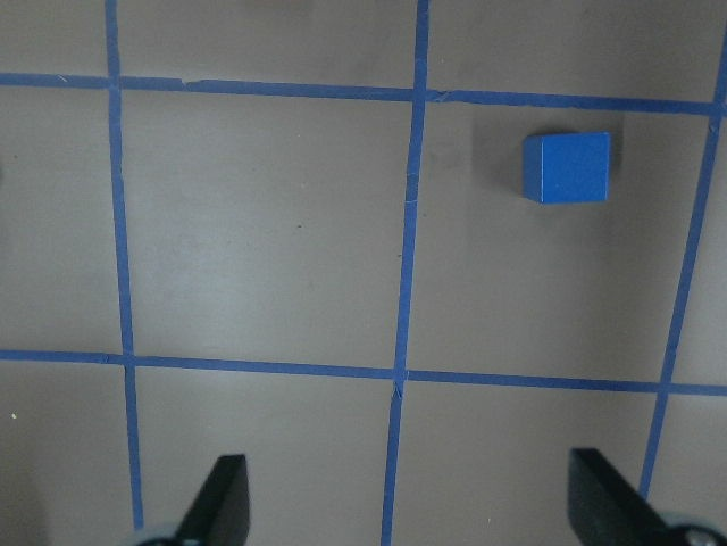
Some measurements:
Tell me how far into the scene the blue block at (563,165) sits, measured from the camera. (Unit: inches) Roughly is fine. 15 in
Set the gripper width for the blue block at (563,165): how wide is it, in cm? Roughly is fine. 6 cm
